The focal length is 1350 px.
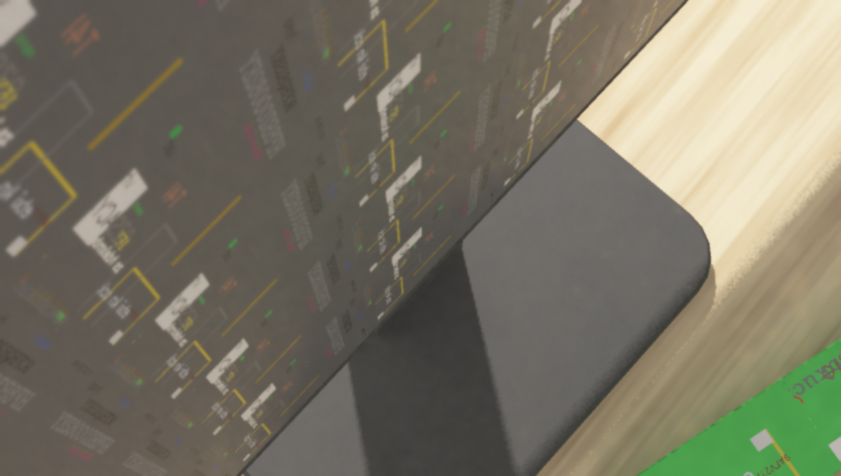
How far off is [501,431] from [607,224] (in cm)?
10.5

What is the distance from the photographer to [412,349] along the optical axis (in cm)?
59.0

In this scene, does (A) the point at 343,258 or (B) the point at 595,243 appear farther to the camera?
(B) the point at 595,243

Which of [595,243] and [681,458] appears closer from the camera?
[681,458]

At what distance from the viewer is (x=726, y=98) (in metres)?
0.632

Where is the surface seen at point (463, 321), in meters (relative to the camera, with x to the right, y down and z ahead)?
(0.019, 0.037, 0.593)

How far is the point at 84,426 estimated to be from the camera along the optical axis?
30.7 cm

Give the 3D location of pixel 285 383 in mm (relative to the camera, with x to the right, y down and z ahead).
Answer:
(-45, 48, 449)

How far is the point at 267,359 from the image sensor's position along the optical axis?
15.91 inches

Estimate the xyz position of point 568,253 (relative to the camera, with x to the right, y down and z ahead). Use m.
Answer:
(0.066, 0.007, 0.602)

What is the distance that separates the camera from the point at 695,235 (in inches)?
23.77

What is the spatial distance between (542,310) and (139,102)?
1.309 feet

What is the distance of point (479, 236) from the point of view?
604mm

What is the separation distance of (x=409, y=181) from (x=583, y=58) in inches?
4.20

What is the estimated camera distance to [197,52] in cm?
21.6

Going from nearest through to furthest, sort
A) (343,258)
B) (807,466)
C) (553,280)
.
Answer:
(343,258) → (807,466) → (553,280)

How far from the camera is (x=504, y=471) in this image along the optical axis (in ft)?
1.887

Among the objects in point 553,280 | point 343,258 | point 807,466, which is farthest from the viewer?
point 553,280

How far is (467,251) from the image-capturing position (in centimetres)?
60.2

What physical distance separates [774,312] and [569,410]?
0.105m

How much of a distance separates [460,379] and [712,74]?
0.190m

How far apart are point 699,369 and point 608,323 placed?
4.6 cm
